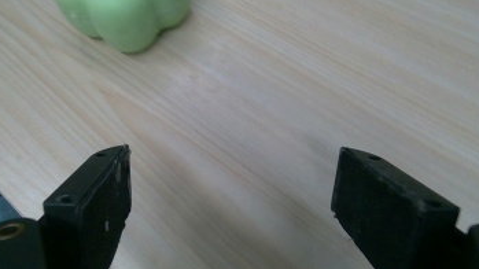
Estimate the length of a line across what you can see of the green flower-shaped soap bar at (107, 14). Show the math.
Physical size: about 5.8 cm
Endpoints: (65, 14), (185, 14)
Apparent size = 185 - 65 = 120 px
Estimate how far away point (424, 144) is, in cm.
12.9
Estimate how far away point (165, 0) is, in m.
0.138
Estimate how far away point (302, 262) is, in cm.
11.8
